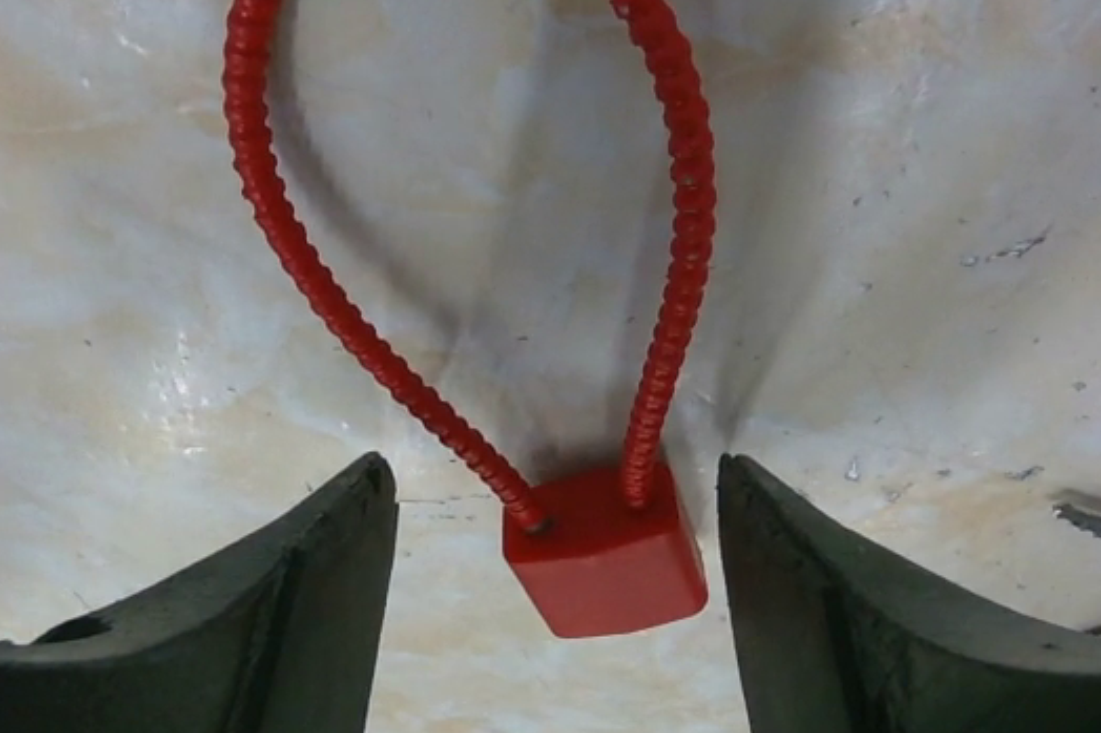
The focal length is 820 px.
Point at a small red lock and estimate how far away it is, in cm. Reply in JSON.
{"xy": [614, 568], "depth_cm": 14.8}
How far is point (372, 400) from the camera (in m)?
0.152
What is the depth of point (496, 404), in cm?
15.1
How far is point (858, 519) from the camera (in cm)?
16.6
